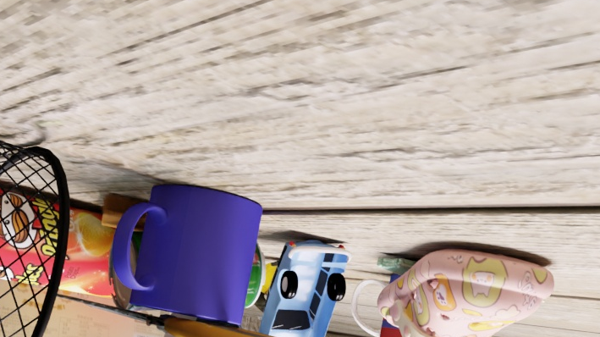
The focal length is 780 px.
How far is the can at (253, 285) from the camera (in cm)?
66.2
